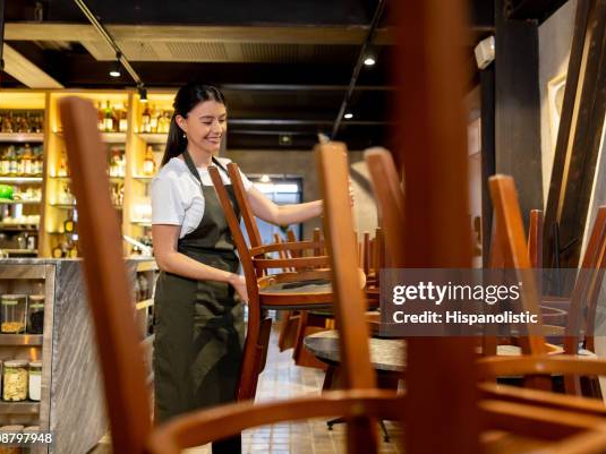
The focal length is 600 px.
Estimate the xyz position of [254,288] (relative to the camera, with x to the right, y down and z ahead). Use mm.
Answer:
(-147, 185, 1835)

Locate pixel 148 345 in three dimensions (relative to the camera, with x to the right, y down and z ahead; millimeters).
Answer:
(-959, 741, 3791)

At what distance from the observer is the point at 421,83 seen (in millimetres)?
360

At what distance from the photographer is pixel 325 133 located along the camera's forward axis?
1010 centimetres

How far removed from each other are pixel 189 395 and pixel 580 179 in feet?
9.08

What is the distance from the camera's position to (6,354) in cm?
294

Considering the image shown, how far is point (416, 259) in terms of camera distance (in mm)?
360

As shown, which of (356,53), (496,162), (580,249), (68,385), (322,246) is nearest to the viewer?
(322,246)

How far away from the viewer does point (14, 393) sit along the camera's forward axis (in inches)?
110

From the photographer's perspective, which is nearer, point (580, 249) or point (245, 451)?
point (245, 451)

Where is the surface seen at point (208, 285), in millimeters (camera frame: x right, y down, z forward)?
(-311, 195, 2008)

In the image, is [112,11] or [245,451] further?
[112,11]

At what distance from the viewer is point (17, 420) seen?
2.82 meters

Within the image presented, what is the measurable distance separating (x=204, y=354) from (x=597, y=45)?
290 centimetres

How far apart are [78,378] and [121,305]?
2.69m

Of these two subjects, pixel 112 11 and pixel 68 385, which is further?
pixel 112 11

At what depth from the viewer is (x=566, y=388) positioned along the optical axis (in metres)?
1.38

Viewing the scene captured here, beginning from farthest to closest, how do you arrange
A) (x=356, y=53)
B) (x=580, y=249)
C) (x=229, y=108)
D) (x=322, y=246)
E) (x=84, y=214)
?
(x=229, y=108)
(x=356, y=53)
(x=580, y=249)
(x=322, y=246)
(x=84, y=214)

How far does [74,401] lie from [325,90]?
5.49m

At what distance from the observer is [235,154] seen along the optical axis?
11432mm

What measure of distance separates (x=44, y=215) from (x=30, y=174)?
0.55 meters

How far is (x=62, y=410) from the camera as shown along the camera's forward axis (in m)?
2.79

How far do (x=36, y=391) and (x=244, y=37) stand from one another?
386cm
